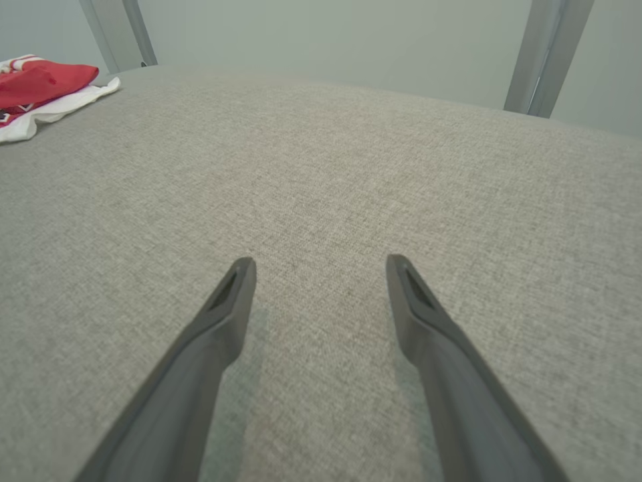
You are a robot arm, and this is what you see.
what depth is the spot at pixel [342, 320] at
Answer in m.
0.113 m
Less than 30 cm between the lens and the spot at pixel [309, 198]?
yes
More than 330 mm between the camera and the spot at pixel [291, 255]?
no
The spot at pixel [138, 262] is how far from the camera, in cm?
14.2 cm
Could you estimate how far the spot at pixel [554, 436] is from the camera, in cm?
8.4 cm
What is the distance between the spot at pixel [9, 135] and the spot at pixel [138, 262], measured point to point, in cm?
23.7 cm
